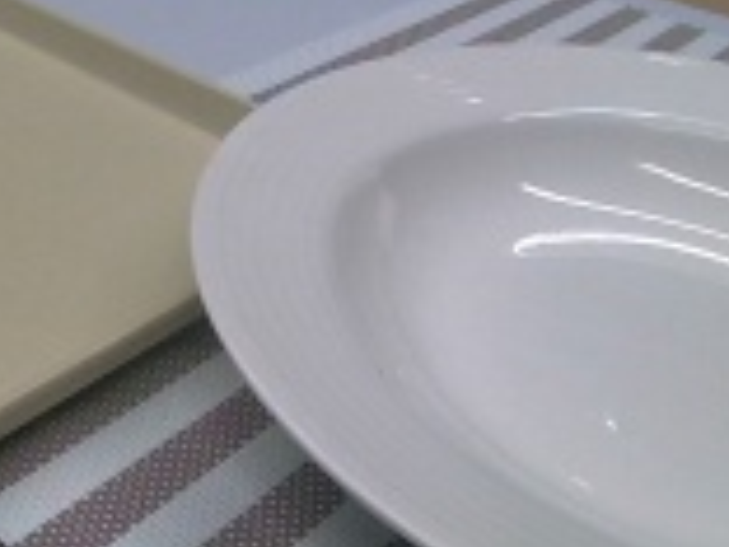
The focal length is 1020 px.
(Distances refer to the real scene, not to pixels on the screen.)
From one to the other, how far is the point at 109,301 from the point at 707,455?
12.6 centimetres

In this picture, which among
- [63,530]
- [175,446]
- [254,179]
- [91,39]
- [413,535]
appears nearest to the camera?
[413,535]

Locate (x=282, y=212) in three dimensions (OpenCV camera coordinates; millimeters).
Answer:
(-18, -13, 218)

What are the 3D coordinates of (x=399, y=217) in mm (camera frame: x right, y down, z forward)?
(7, -14, 247)

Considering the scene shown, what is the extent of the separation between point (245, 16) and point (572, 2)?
0.142 m

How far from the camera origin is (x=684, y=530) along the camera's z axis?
196 mm

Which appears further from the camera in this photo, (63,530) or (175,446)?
(175,446)

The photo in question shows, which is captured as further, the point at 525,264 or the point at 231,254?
the point at 525,264

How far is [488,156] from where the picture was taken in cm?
27.4

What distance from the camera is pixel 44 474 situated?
18.7cm

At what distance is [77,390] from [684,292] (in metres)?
0.145

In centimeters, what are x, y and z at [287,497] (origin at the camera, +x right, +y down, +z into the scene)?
(-1.5, 4.1, 19.4)

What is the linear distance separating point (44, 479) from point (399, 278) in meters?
0.091

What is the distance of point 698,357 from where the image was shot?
0.239 meters

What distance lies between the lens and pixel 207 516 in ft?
0.613

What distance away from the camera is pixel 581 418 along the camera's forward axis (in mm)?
217

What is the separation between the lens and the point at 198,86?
30.1cm

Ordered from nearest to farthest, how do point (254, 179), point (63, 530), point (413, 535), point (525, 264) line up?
point (413, 535) → point (63, 530) → point (254, 179) → point (525, 264)

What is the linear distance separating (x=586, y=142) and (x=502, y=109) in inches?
0.94

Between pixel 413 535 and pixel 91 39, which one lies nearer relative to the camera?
pixel 413 535

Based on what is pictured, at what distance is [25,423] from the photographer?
0.614 ft

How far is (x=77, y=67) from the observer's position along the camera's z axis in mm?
323
